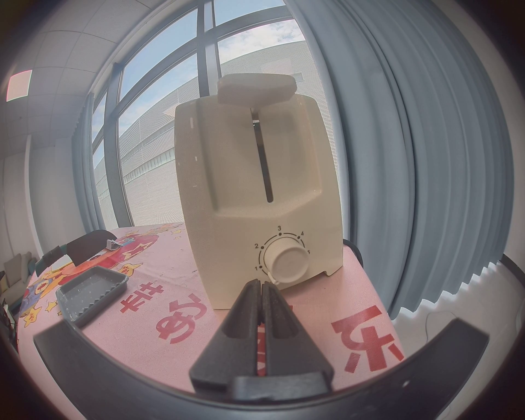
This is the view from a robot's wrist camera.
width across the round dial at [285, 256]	0.029 meters
